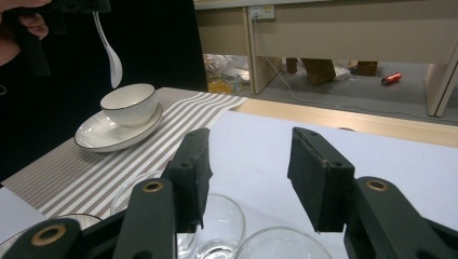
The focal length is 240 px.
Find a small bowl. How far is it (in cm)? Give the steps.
Location: (126, 113)
Opposite edges: (105, 113), (157, 98)
Span in the image = √((157 − 105)² + (113 − 98)²) = 54 px
True span ≈ 10.4 cm
Depth = focal length × true span / span in the image = 240 × 10.4 / 54 = 46.2 cm
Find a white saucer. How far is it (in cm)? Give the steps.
Location: (102, 136)
Opposite edges: (75, 135), (158, 125)
Span in the image = √((158 − 75)² + (135 − 125)²) = 84 px
True span ≈ 17.3 cm
Depth = focal length × true span / span in the image = 240 × 17.3 / 84 = 49.4 cm
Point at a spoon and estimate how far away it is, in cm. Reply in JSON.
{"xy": [115, 62], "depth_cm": 38.2}
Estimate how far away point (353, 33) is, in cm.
140.9
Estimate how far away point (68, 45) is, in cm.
89.8
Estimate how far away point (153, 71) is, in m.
1.318
